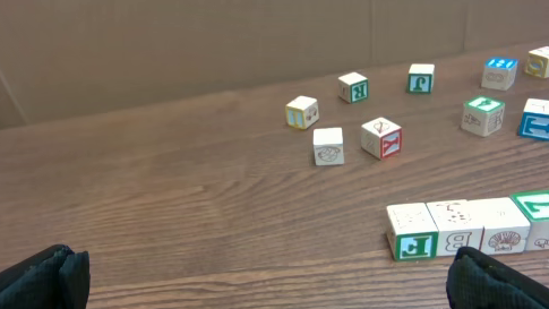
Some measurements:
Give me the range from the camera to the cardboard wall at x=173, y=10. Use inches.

21.8 in

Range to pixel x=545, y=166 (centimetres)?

35.3 cm

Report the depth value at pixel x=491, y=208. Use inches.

11.1 in

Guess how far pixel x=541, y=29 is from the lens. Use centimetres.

58.7 cm

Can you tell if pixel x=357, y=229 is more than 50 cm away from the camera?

nope

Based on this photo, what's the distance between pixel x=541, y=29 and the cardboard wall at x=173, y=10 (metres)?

0.577 m

